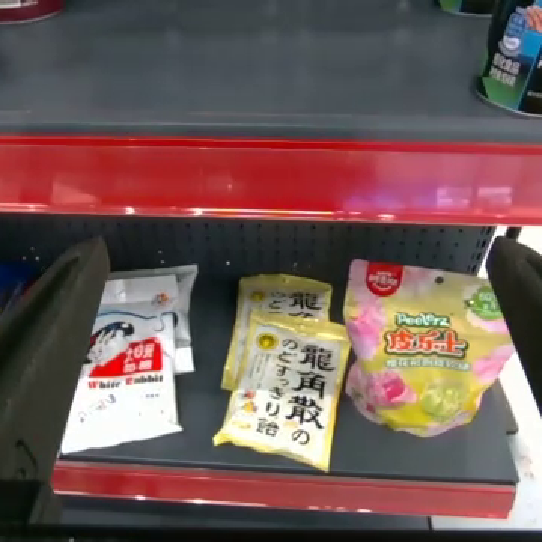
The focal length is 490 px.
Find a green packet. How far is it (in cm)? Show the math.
Pixel: (426, 354)
Opposite edges: (350, 342), (506, 363)
Size in pixels = sqrt((506 - 350)**2 + (363 - 342)**2) = 157 px
Real size ~ 15.6 cm
Depth = focal length * real size / size in pixels = 490 * 15.6 / 157 = 48.7 cm
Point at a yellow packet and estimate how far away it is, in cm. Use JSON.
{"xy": [286, 375], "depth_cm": 60.2}
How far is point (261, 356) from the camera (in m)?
0.62
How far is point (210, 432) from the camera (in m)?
0.57
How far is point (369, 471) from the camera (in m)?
0.54
